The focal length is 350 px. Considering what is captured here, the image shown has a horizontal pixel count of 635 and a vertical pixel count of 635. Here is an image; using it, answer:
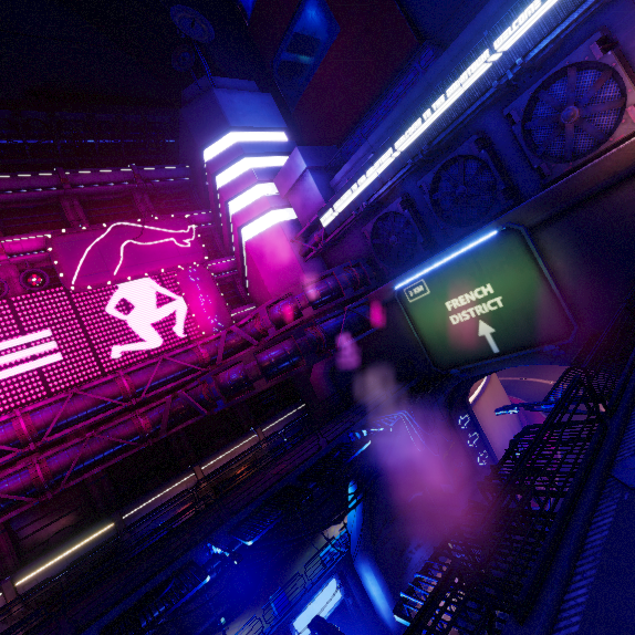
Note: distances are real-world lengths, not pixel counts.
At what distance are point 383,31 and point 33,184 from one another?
27.3 metres

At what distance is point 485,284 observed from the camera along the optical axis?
54.0ft

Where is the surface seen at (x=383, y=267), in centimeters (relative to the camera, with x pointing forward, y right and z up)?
(2409, 454, 346)

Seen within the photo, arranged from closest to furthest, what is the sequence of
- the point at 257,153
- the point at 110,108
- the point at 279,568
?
the point at 279,568 → the point at 257,153 → the point at 110,108

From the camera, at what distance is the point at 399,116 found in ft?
69.3

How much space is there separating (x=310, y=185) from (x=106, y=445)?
21424 mm

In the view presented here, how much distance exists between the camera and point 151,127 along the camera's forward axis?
128 ft

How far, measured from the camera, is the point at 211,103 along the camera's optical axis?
29456 mm

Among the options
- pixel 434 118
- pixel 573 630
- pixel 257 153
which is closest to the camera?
pixel 573 630

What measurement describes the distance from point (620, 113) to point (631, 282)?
6.74 meters

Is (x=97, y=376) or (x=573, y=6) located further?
(x=97, y=376)

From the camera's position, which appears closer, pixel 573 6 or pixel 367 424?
pixel 573 6

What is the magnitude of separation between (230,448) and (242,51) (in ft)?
137

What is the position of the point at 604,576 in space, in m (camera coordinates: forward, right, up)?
(4.63, 3.81, -3.44)

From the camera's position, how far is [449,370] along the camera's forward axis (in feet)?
63.4

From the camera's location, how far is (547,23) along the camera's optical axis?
42.3ft

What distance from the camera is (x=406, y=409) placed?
57.2 feet

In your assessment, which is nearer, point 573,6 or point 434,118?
point 573,6

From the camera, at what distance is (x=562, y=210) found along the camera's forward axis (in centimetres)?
1378

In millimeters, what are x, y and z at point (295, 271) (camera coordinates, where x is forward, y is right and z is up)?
(28347, -1682, 3693)

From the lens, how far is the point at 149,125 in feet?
125

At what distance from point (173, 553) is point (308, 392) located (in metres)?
16.5

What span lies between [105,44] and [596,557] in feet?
228
